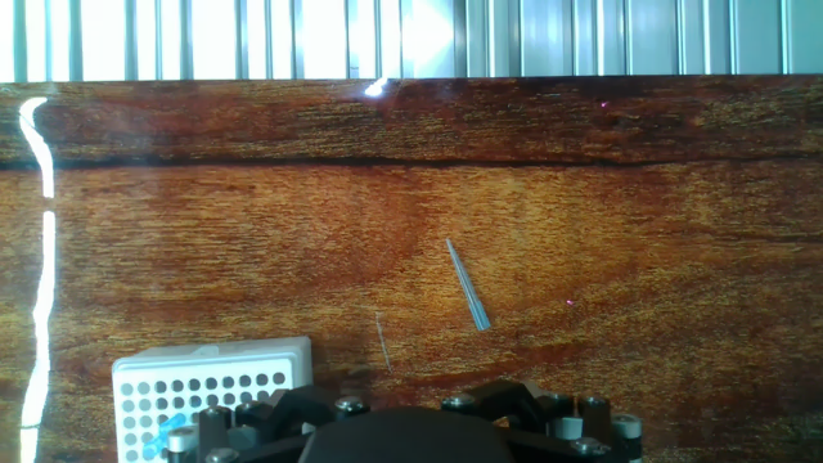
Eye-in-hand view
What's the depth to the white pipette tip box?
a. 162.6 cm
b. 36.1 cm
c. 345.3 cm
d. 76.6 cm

b. 36.1 cm

